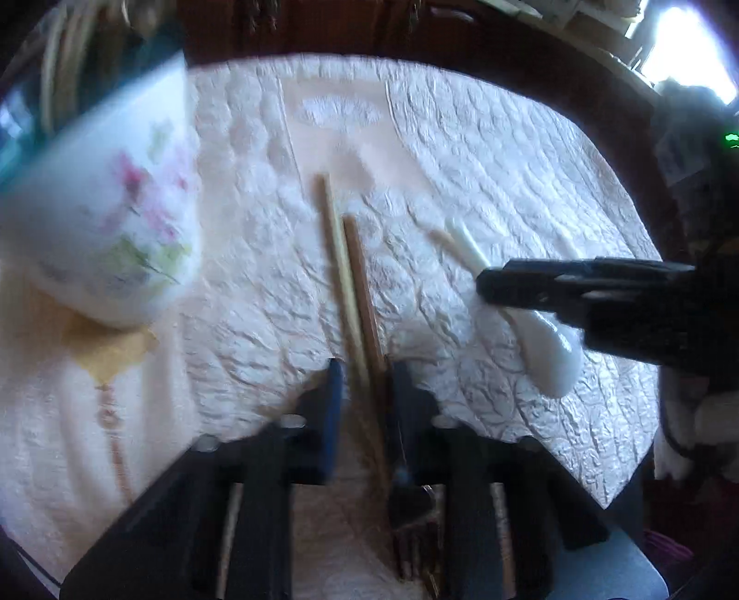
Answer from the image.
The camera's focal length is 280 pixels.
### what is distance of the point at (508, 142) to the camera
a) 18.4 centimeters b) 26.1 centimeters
b

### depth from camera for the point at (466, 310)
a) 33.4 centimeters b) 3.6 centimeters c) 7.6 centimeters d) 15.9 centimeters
d

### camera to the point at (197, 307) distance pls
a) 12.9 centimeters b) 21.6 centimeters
a

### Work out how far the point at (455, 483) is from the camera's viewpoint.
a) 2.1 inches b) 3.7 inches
a

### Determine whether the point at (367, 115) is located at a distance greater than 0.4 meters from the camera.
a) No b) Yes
a

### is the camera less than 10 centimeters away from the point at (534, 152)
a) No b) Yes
a

